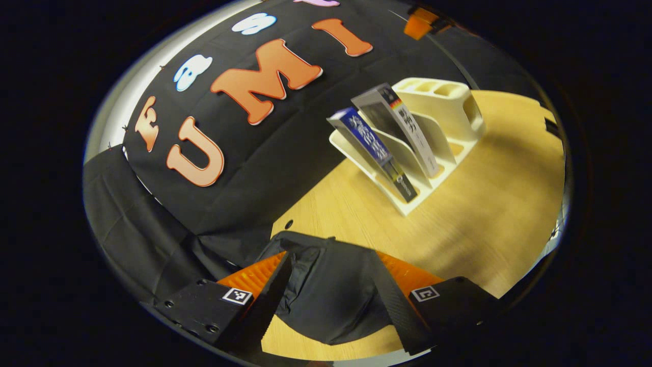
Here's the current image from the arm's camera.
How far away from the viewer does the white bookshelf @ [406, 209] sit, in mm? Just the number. 313
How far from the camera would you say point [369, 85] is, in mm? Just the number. 542
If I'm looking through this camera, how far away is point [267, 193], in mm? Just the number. 730
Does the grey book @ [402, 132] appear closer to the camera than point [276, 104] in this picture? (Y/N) Y.
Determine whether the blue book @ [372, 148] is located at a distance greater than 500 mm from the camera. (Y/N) N.
